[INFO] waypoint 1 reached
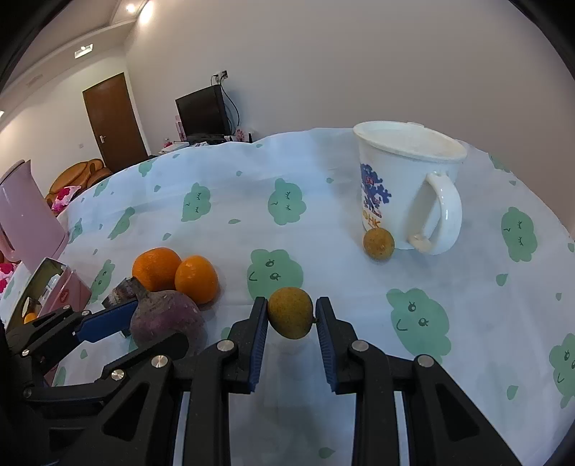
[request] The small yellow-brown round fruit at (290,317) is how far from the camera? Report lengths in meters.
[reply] ~0.106m
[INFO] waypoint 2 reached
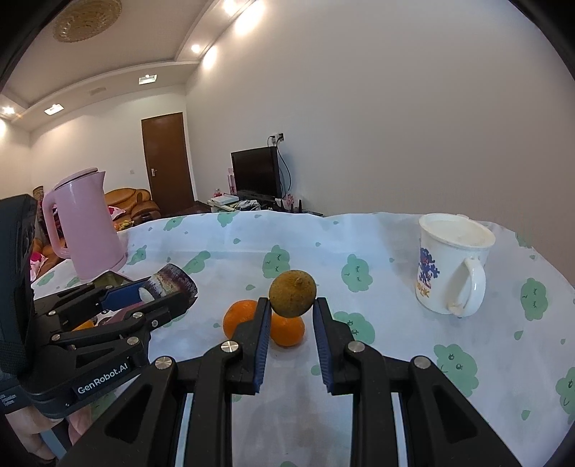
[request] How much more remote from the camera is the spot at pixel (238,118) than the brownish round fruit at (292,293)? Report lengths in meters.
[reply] ~2.017m
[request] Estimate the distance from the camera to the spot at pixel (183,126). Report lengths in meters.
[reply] ~3.571m
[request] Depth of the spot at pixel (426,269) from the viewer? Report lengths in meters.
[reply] ~0.213m
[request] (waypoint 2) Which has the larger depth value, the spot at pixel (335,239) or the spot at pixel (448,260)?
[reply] The spot at pixel (335,239)
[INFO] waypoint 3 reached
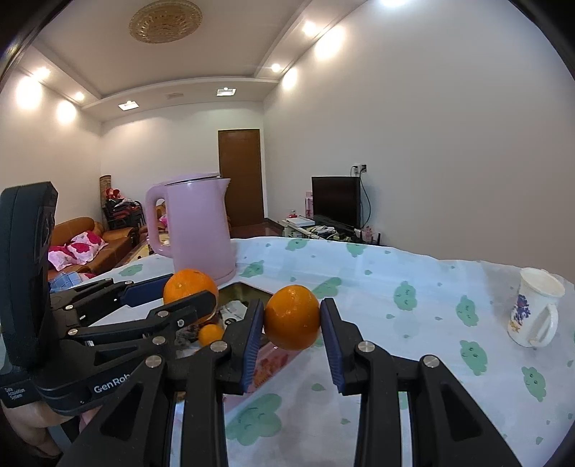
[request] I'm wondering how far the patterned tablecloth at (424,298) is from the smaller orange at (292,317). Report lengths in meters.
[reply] ~0.319m
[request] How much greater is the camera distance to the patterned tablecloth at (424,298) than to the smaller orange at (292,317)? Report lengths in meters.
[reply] ~0.211m
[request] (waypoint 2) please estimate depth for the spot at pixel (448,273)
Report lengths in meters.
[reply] ~0.183m
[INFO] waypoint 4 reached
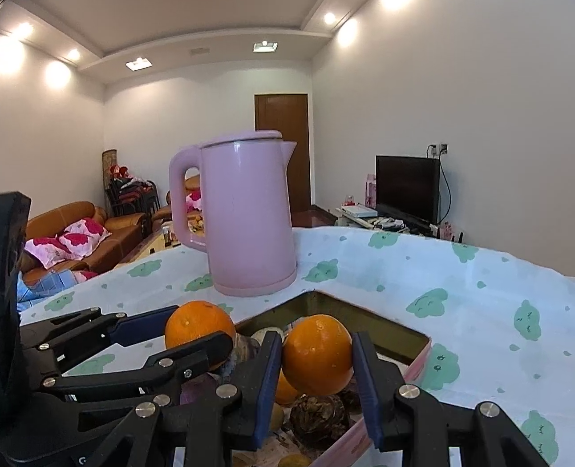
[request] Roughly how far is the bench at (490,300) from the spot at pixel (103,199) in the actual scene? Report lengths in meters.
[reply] ~4.581m
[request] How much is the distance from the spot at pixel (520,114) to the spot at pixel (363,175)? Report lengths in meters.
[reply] ~1.919m
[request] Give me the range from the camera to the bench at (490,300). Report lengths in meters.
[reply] ~0.282m
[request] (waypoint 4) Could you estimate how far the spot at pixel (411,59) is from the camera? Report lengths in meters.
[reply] ~1.709m
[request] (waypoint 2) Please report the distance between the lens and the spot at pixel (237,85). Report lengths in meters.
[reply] ~1.942m
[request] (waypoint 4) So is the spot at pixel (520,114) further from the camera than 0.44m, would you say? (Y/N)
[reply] Y
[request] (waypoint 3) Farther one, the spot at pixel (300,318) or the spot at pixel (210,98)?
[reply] The spot at pixel (210,98)
